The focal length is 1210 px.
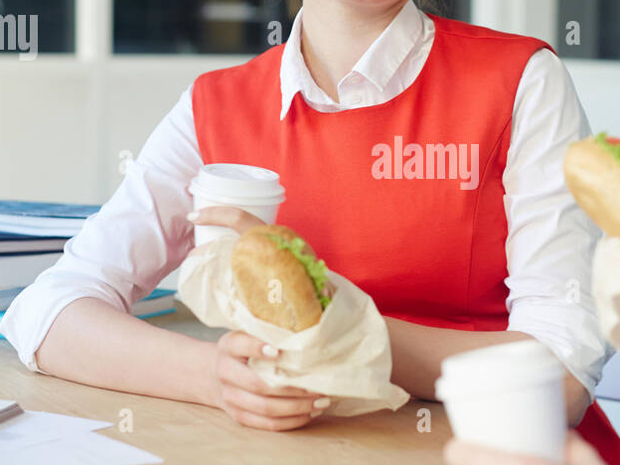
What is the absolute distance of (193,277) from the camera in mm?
1257

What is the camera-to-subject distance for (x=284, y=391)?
1.25 metres

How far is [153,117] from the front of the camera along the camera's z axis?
3427 mm

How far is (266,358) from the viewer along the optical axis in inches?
48.8

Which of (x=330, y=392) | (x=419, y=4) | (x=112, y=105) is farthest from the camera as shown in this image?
(x=112, y=105)

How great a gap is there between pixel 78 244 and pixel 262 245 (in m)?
0.55

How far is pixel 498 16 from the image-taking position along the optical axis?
385 centimetres

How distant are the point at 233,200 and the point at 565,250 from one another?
0.46 m

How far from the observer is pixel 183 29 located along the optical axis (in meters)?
5.50

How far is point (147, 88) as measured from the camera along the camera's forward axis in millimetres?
3409

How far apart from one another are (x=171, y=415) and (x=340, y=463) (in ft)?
0.86

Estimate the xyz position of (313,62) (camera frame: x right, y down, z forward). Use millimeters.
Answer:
(5, -248, 1762)

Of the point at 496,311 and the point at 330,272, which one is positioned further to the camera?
the point at 496,311

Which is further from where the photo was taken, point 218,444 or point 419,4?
point 419,4

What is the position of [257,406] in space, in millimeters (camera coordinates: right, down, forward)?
(-53, 181, 1268)

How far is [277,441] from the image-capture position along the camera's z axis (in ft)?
4.06

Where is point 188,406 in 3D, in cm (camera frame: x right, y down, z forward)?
(-14, 20, 138)

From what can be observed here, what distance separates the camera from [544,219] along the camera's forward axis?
5.08ft

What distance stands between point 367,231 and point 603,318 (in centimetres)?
68

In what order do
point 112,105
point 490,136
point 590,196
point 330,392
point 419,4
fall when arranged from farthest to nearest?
point 112,105 → point 419,4 → point 490,136 → point 330,392 → point 590,196

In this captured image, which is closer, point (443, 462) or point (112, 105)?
point (443, 462)

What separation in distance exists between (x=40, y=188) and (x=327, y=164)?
183 cm

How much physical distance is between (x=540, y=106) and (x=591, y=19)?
2.19 m
